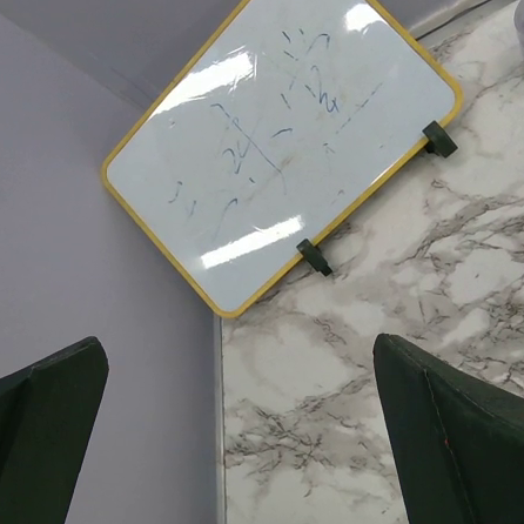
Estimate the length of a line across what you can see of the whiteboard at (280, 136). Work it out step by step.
Real size ≈ 20.9 cm
Opposite edges: (201, 50), (349, 212)
Size in the image = √((349 − 201)² + (212 − 50)²) = 219 px
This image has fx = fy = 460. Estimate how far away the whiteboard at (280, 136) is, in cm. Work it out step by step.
Depth = focal length × real size ÷ size in the image = 460 × 20.9 ÷ 219 = 43.9 cm
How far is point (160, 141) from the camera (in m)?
0.456
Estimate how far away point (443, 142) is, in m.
0.381
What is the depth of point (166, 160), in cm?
45.7
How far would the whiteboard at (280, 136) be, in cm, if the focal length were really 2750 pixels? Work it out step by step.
Depth = focal length × real size ÷ size in the image = 2750 × 20.9 ÷ 219 = 262.4 cm
